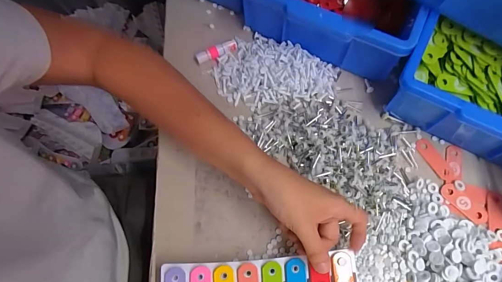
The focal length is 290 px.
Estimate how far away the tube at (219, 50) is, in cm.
44.9
